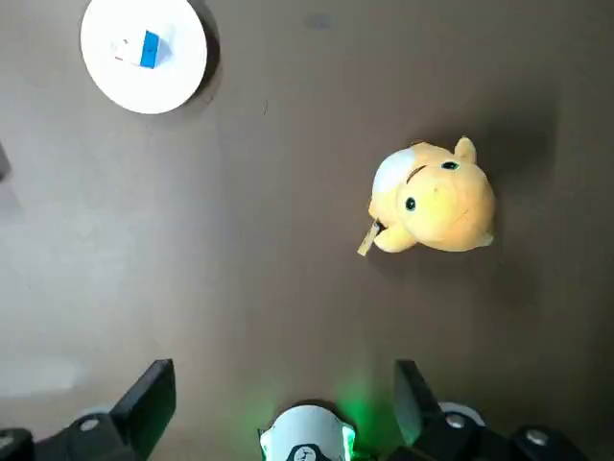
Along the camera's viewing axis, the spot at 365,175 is 24.2 inches out.
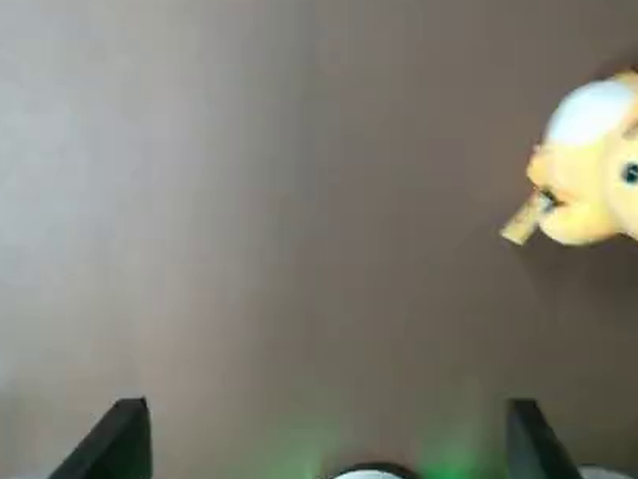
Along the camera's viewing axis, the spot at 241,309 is 26.9 inches out.
